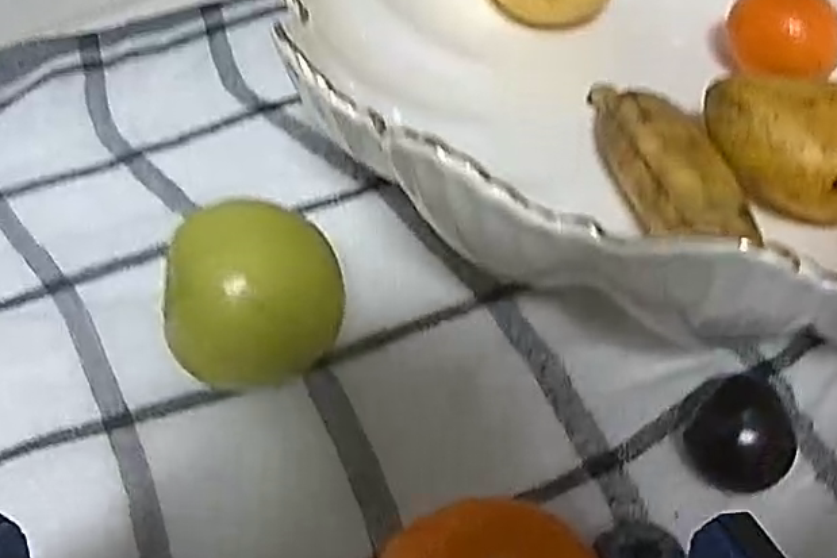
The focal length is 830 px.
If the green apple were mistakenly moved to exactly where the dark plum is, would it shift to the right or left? right
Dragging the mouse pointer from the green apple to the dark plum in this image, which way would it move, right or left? right
